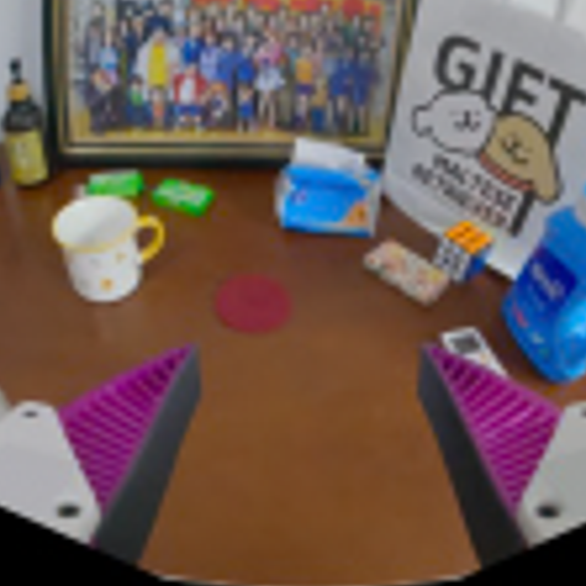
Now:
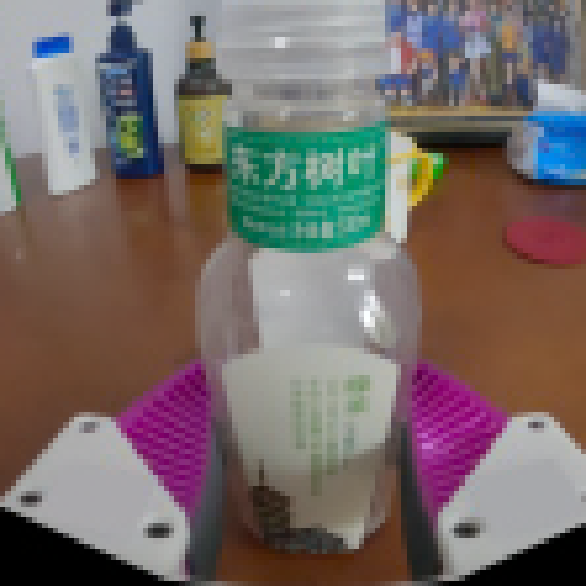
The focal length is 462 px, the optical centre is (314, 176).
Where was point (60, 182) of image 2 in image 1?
out of view
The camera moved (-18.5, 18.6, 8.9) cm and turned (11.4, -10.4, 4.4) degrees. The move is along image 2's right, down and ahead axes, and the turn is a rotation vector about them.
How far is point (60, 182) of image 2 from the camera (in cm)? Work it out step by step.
Match in image 1: out of view, so can't triangulate
Depth by eye ~ 53.2 cm
